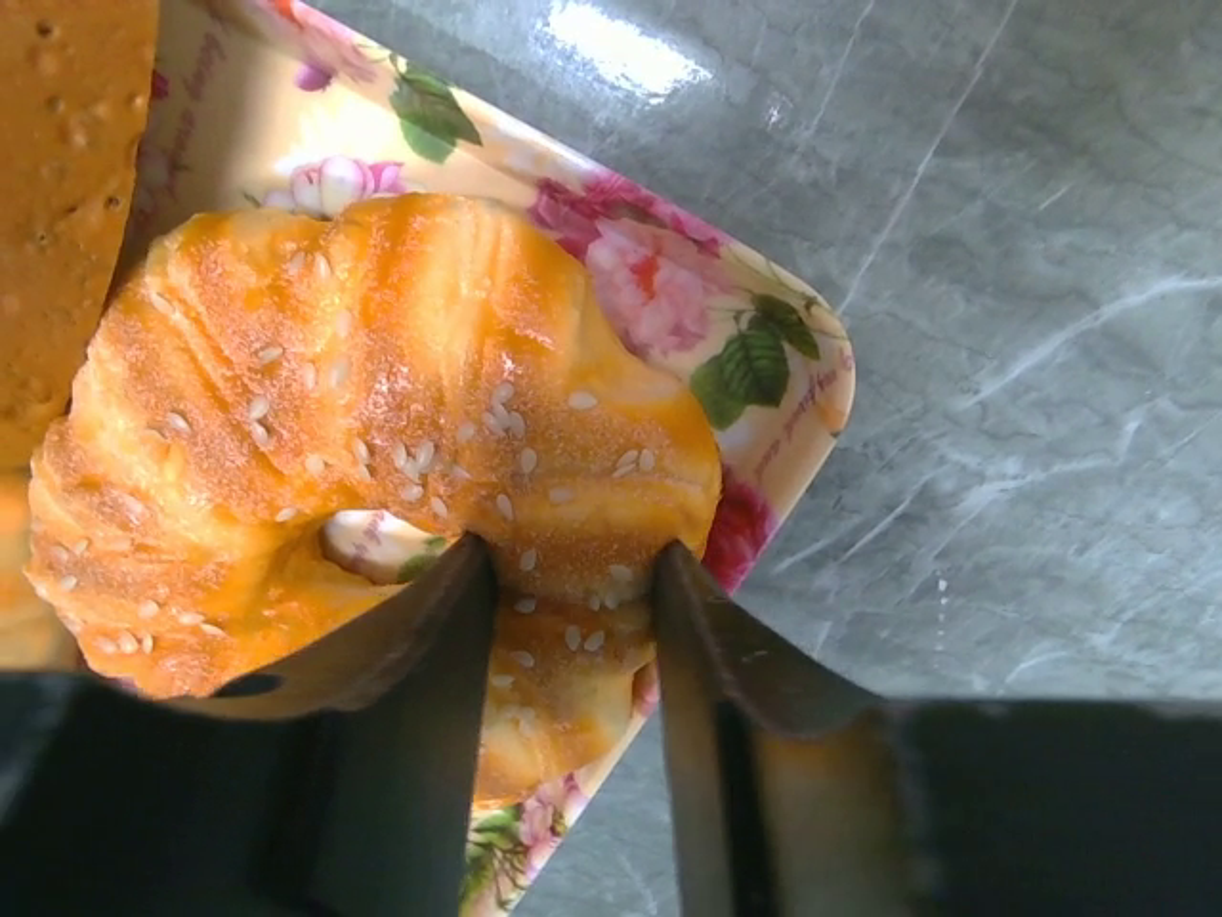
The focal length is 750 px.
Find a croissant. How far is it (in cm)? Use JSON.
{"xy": [409, 358], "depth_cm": 12.2}
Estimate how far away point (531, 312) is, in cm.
12.5
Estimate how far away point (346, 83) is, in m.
0.141
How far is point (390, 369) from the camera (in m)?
0.122
